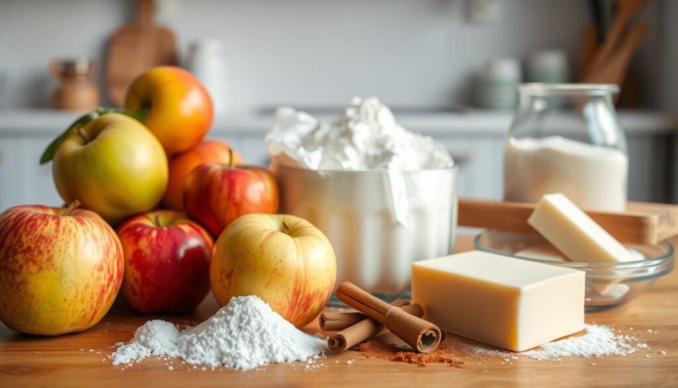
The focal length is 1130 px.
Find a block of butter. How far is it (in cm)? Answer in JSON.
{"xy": [500, 298], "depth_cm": 69.6}
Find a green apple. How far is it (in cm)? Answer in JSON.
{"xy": [112, 167], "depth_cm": 76.3}
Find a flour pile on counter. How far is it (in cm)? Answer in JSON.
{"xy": [224, 339], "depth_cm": 67.4}
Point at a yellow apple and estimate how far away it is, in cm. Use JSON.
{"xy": [275, 264], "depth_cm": 70.8}
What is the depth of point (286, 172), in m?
0.808
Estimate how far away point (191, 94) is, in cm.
84.6
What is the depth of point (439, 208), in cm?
80.7
